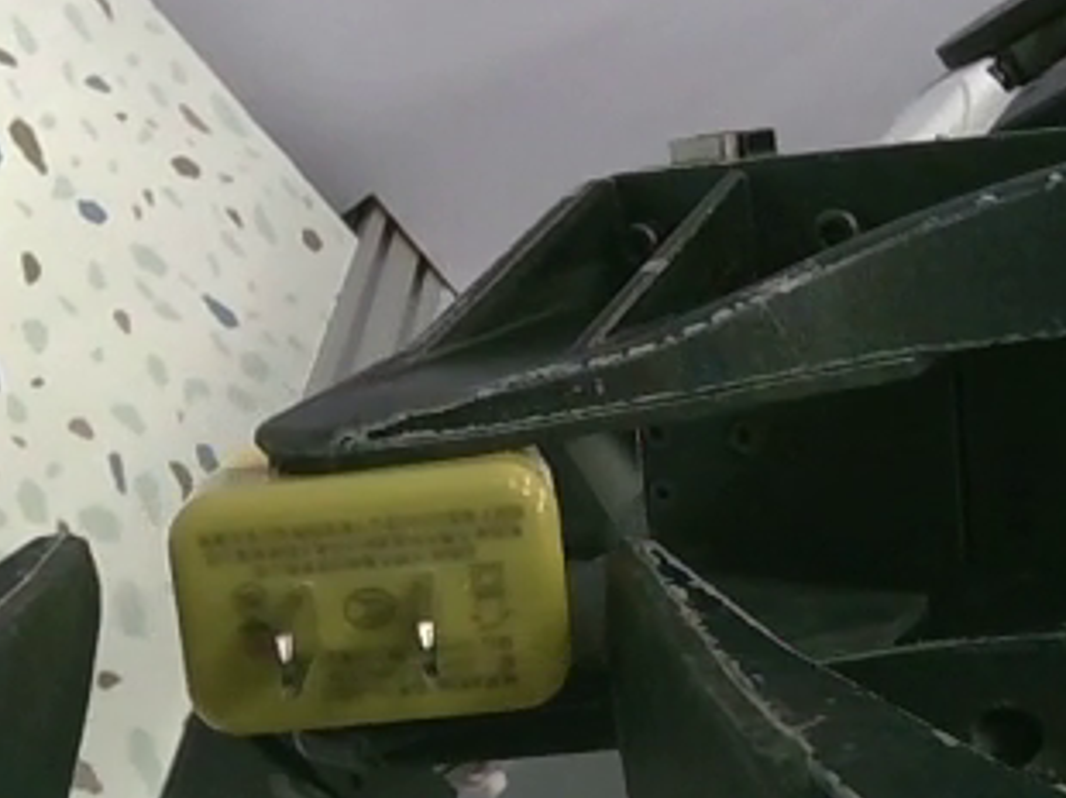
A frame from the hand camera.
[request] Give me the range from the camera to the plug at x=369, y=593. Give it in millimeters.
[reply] 137 millimeters
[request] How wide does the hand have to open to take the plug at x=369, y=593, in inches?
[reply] 1.0 inches
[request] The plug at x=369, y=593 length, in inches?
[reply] 1.6 inches
